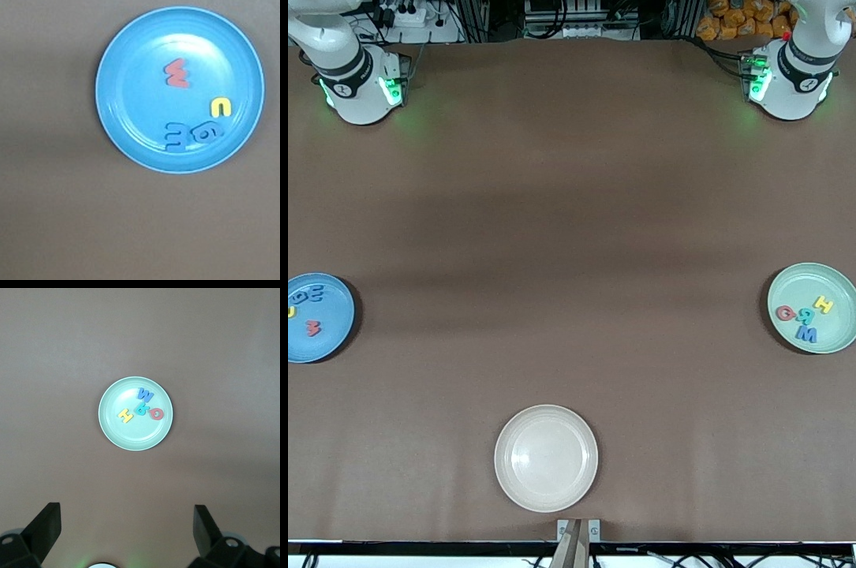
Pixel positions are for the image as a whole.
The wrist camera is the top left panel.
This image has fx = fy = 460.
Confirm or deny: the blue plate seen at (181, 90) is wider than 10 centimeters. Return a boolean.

true

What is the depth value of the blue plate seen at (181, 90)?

About 0.563 meters.

